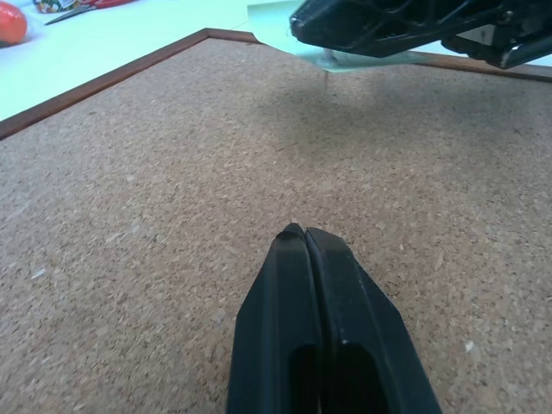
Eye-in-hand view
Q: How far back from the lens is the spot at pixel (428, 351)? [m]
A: 0.088
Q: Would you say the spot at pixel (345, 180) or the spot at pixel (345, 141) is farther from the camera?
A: spot at pixel (345, 141)
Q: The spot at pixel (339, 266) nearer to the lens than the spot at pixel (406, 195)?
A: Yes
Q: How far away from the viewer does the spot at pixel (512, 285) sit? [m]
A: 0.100
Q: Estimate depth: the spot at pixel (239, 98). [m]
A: 0.203
